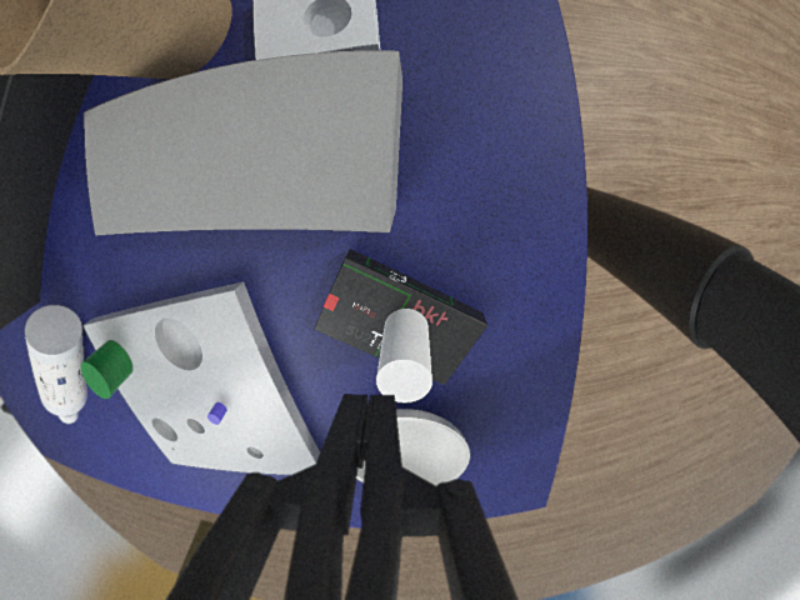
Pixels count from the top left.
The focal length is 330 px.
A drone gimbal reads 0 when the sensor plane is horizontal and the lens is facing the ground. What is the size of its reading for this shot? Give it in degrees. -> 26
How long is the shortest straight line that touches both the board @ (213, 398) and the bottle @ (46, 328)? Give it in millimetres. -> 12
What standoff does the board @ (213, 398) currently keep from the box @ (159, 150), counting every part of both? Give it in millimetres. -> 48
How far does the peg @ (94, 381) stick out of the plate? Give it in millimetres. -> 36
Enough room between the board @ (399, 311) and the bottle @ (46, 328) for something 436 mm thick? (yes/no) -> no
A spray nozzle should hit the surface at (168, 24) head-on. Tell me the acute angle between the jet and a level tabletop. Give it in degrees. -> 1
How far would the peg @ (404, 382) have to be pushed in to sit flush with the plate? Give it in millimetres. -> 48
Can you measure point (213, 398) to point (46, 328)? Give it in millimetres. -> 193
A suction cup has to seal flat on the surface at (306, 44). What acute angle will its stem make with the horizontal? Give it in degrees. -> 90
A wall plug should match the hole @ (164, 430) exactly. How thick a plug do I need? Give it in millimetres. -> 33
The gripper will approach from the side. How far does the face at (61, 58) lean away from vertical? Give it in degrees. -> 0
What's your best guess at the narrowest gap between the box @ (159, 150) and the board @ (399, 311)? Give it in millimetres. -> 24
